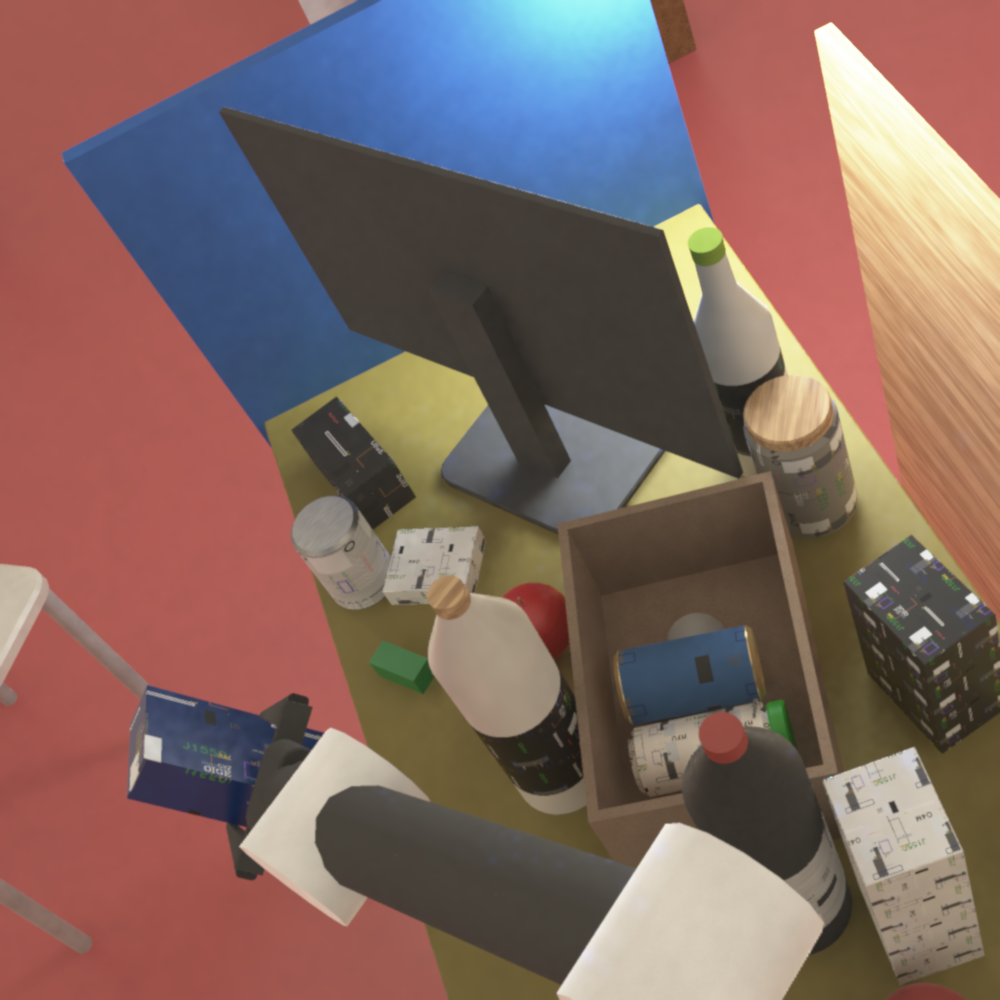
**I want to know how far the bottle @ (508,692) is from the camera. I need it in metres.**
Estimated at 1.16m.

**how far away is point (345,687) from the camera in this shot
I need it in metres.**
Roughly 2.44m.

**Could you check which is nearer to the camera, the box @ (354,462) or point (750,676)?**
It's point (750,676).

**please estimate depth for point (53,503)
I need it in metres.**
Looks like 2.92m.

**Which is the closer of the two, point (730,788) or point (663,789)?**
Closer: point (730,788)

**Based on this photo, what's the distance between the bottle @ (508,692) and point (345,687) (metres)?**
My estimate is 1.31m.

**What distance separates point (561,381) from the camera (metres)?**
It's about 1.42m away.

**I need the actual distance from point (750,676) to the box @ (354,462), not the on-screen one. I need it in metres.**
Best guess: 0.52m.

